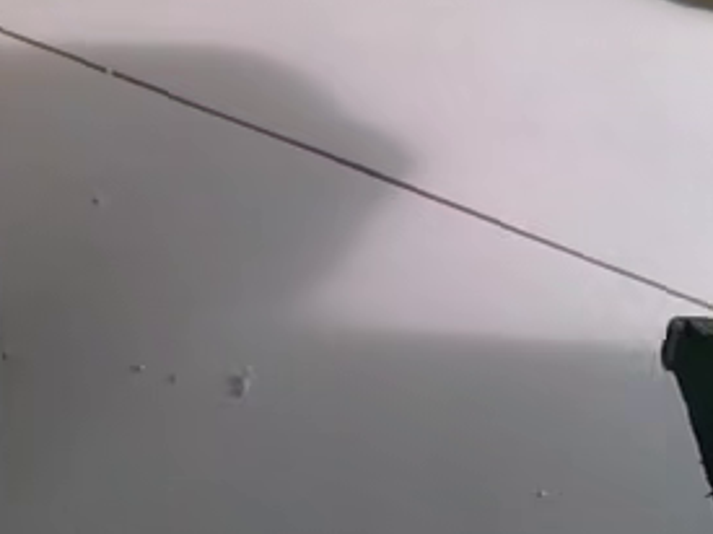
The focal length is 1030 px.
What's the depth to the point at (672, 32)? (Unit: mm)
340 millimeters
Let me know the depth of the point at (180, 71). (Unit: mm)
295 millimeters
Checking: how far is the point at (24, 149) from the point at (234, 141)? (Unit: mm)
58 millimeters
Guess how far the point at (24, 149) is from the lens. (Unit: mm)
269 millimeters
